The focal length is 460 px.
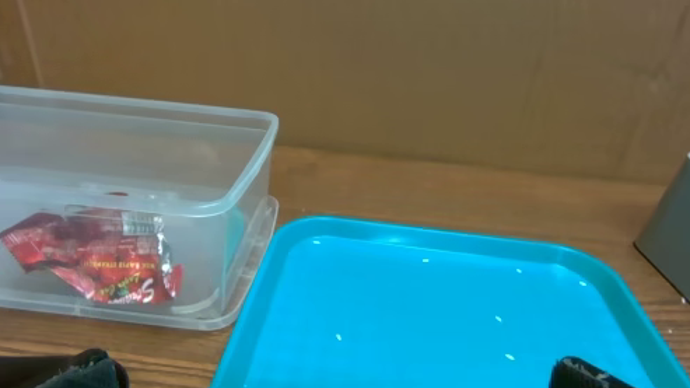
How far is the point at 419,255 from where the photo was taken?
416mm

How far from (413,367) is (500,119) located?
0.384 metres

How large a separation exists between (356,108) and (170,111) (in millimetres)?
247

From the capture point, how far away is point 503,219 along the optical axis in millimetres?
496

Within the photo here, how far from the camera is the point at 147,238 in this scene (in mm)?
273

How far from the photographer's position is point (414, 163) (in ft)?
1.993

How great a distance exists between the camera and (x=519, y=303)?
1.215 ft

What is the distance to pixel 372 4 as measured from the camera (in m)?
0.529

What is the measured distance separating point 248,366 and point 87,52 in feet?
1.588

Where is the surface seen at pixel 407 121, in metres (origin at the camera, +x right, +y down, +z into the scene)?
(0.080, -0.093, 0.591)

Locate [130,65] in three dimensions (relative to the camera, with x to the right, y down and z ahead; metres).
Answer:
(-0.272, -0.163, 0.576)

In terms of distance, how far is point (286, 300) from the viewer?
0.348m

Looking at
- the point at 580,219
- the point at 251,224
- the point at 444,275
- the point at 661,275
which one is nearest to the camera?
the point at 251,224

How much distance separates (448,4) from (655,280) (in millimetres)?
356

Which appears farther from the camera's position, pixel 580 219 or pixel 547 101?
pixel 547 101

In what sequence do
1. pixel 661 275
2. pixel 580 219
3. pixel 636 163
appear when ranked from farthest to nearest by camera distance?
1. pixel 636 163
2. pixel 580 219
3. pixel 661 275

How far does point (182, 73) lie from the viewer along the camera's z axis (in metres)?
0.578

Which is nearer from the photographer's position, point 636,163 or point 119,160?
point 119,160

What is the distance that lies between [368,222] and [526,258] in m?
0.150

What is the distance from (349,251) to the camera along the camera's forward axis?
0.412 m

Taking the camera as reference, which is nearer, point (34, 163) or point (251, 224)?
point (251, 224)

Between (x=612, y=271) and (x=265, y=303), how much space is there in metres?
0.298

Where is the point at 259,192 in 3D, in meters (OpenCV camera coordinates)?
(-0.068, -0.001, 0.362)
